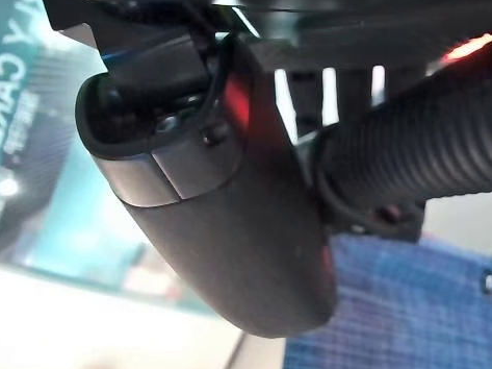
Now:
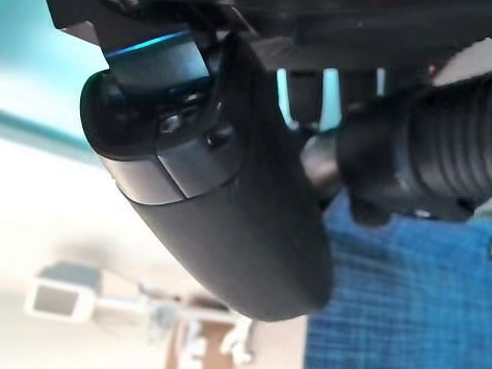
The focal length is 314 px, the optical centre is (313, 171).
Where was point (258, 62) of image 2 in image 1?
on the gripper
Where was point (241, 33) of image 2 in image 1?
on the gripper
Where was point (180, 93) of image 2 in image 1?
on the gripper
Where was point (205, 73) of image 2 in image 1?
moved
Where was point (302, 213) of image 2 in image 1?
on the gripper
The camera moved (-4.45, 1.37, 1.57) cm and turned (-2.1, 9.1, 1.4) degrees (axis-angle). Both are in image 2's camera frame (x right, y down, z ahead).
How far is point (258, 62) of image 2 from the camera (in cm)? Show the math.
Same point in image 1: it moves with the camera, so can't triangulate
Depth ≈ 6.9 cm
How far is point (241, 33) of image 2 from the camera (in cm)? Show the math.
Same point in image 1: it moves with the camera, so can't triangulate
Depth ≈ 6.4 cm
